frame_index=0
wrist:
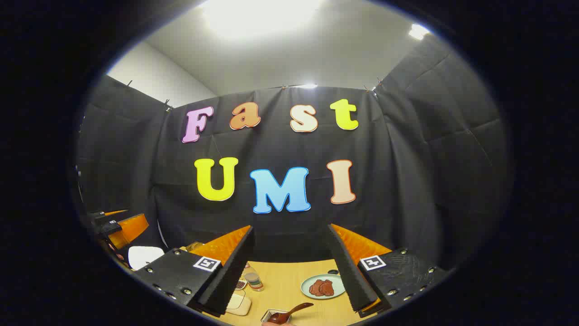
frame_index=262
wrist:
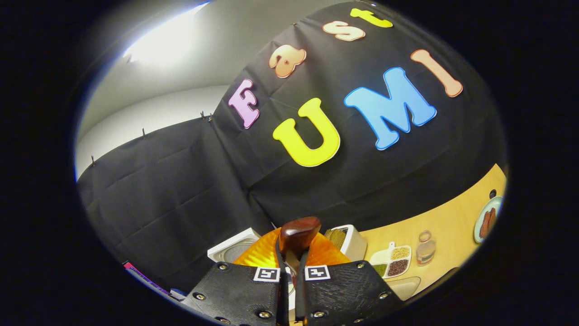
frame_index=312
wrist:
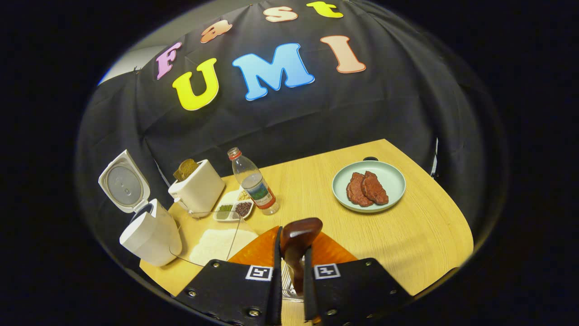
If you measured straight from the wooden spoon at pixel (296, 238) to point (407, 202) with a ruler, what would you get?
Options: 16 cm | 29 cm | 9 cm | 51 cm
29 cm

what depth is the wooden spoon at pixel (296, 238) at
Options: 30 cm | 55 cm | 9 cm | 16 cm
9 cm

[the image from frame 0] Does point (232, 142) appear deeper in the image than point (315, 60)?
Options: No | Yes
No

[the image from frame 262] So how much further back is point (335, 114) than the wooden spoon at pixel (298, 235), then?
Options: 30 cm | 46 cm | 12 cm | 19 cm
46 cm

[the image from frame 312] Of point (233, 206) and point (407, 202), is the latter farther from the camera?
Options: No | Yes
No

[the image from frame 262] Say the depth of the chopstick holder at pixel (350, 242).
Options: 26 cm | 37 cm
37 cm

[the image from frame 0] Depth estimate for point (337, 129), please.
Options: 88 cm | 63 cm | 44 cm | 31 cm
88 cm

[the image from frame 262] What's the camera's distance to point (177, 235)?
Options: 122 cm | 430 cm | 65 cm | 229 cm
65 cm

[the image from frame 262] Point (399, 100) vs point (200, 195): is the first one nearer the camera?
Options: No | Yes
Yes

